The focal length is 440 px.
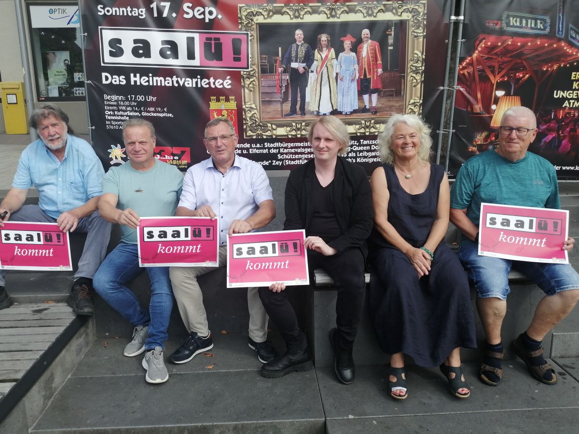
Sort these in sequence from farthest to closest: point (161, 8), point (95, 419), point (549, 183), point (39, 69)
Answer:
point (39, 69)
point (161, 8)
point (549, 183)
point (95, 419)

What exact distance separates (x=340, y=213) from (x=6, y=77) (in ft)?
40.9

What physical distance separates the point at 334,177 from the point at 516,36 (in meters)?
2.59

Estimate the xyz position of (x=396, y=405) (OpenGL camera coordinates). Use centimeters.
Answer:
(64, -112, -258)

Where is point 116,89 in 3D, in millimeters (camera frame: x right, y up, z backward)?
(-1617, 1190, -4062)

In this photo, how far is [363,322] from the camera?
9.59 ft

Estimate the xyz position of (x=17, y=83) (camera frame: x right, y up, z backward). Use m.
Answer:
(-6.98, 3.43, -11.20)

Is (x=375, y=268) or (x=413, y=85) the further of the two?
(x=413, y=85)

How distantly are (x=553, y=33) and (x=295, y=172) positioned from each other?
3057 millimetres

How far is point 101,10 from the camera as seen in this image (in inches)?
153

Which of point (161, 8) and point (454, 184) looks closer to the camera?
point (454, 184)

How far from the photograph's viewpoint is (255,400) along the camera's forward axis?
2631 mm

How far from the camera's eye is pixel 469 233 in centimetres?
300

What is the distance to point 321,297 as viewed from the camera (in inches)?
115

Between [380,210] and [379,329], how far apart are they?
774mm

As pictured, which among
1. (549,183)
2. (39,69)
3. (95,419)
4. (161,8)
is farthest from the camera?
(39,69)

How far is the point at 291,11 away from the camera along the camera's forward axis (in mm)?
3996

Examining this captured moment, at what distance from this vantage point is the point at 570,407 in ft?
8.33

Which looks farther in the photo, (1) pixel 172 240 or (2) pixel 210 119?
(2) pixel 210 119

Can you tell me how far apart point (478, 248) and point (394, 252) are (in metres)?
0.57

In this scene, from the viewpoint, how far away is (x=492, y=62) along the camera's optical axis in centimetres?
414

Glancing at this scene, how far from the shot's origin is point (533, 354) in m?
2.83

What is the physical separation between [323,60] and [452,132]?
1.45m
